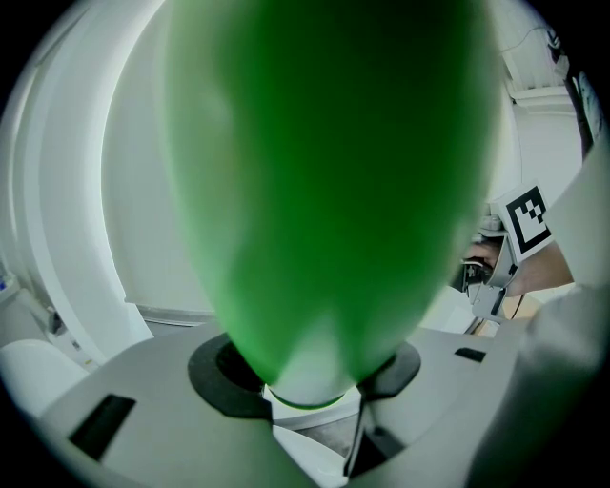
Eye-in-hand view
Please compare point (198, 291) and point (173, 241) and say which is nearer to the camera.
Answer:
Point (173, 241)
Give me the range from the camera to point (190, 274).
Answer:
297 mm
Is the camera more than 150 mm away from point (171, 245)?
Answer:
Yes
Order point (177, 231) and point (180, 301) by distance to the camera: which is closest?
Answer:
Point (177, 231)
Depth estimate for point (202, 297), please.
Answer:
321 mm
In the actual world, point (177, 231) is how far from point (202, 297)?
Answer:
182 mm
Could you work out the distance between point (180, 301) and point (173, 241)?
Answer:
177 mm
